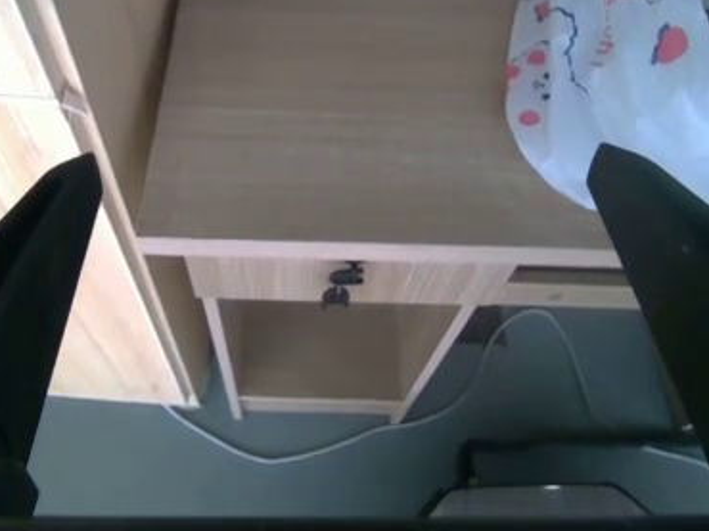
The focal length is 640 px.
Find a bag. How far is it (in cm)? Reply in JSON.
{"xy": [621, 83], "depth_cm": 45.7}
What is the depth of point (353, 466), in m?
1.06
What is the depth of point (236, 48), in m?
0.60
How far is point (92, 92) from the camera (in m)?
0.46
